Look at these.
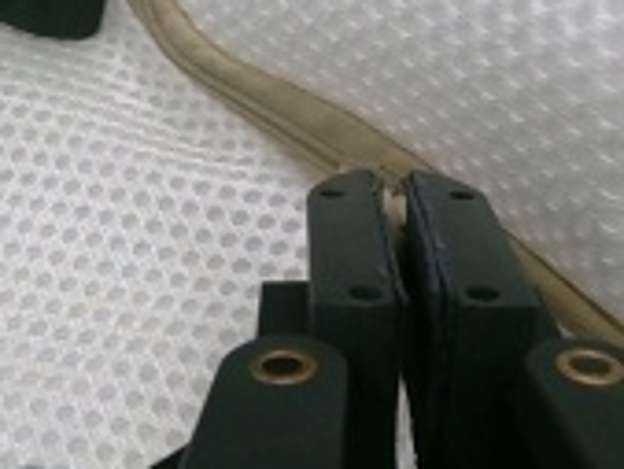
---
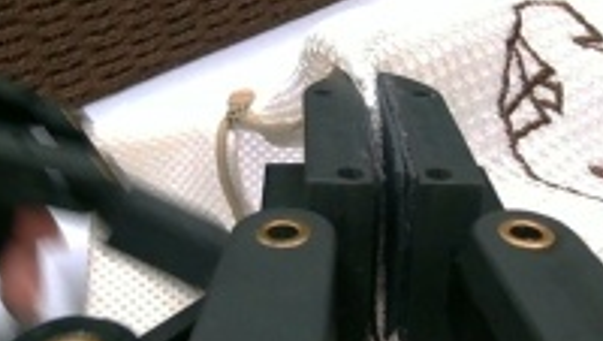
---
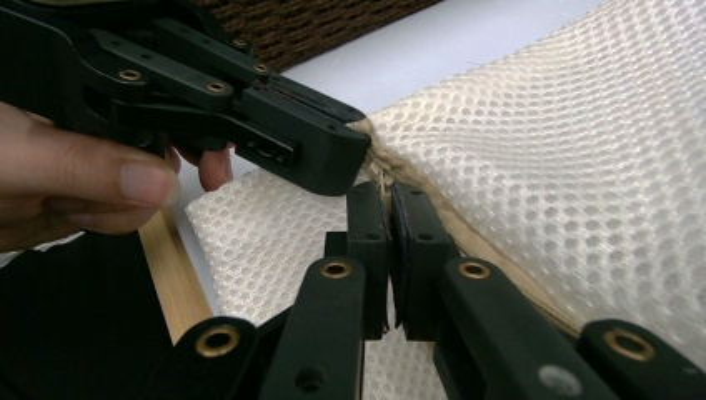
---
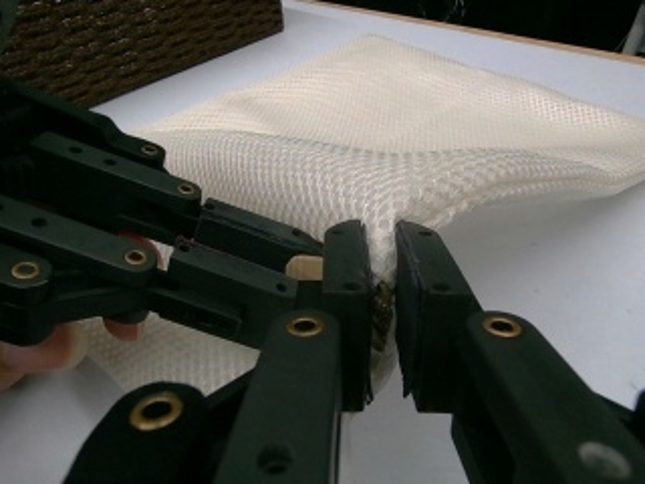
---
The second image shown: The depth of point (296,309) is 61 mm.
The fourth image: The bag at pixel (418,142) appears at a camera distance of 294 mm.
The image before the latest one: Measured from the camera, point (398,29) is 314 mm away.
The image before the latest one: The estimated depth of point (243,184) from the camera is 161 mm.
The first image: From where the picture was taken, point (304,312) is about 89 mm away.
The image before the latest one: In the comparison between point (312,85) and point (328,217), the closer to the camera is point (328,217).
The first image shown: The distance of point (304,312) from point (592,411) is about 34 mm.
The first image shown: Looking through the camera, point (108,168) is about 157 mm away.
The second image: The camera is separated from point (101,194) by 192 mm.
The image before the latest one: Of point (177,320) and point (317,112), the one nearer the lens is point (317,112).
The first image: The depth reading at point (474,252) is 85 mm.
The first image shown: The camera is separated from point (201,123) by 163 mm.
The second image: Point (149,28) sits 408 mm from the camera.
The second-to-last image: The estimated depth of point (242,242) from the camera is 147 mm.
